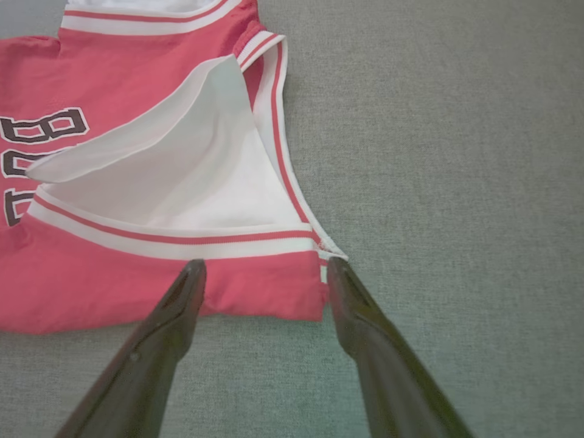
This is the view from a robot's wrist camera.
Relative to the camera, pixel (364, 125) sits at a depth of 205mm.
Relative to the camera, pixel (555, 78) sits at a depth of 232mm.
The distance between the lens and pixel (413, 92) is 218mm.
Pixel (401, 385) has a depth from the camera of 64mm.
The Euclidean distance from pixel (413, 92) to pixel (547, 321) measures 159mm.
Looking through the camera, pixel (547, 321) is about 165mm away.
Along the camera's viewing axis, pixel (491, 418) is 150mm out.
